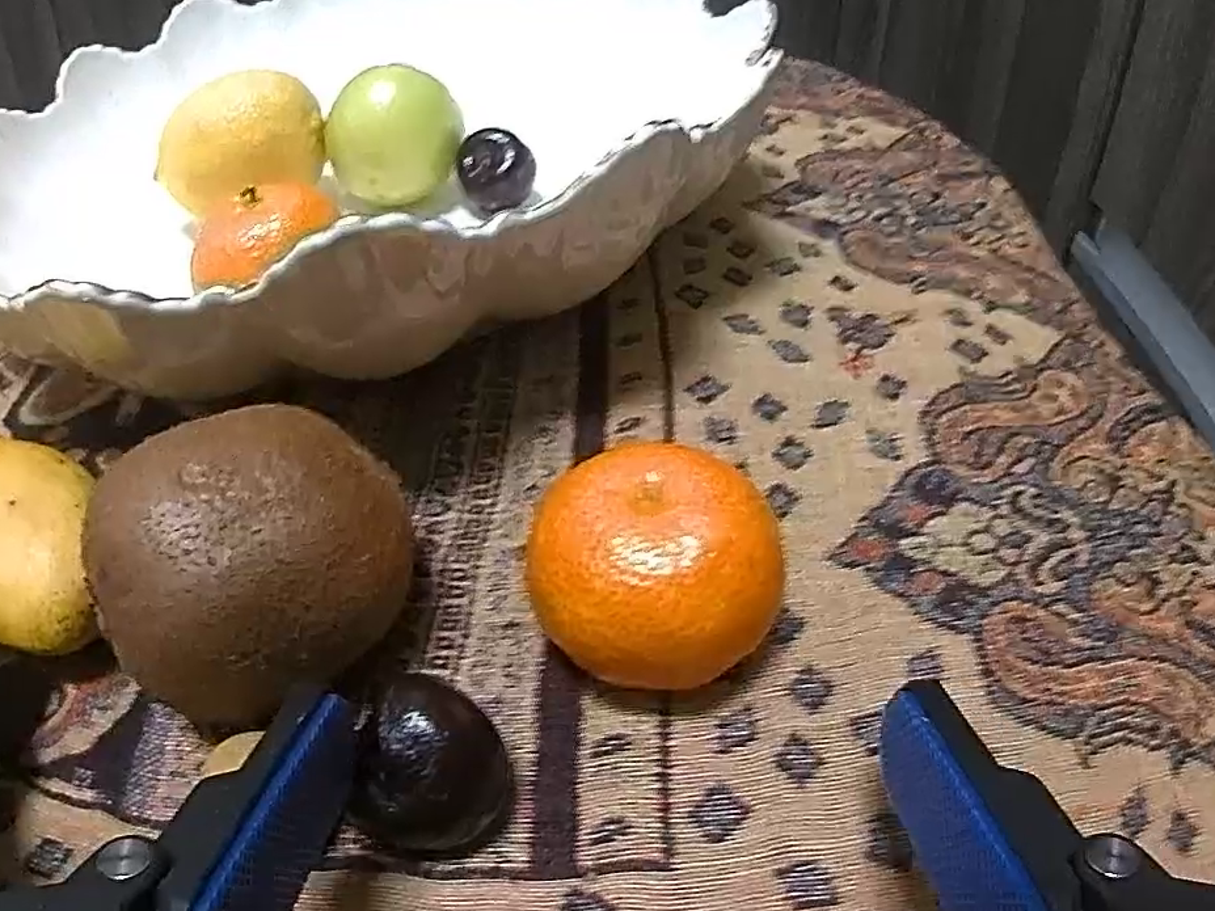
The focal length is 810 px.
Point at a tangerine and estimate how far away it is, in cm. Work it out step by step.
Pixel: (654, 566)
Edge pixels: (524, 568), (785, 568)
Apparent size = 785 - 524 = 261 px
True size ≈ 4.4 cm
Distance from the camera = focal length × true size / apparent size = 810 × 4.4 / 261 = 13.7 cm
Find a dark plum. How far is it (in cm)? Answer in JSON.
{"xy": [429, 763], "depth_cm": 11.5}
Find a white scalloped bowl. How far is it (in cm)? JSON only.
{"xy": [396, 317], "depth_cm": 15.5}
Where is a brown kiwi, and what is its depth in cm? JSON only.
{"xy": [248, 560], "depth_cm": 11.8}
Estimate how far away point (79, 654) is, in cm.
14.5
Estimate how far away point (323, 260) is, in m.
0.133
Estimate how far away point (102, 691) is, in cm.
14.0
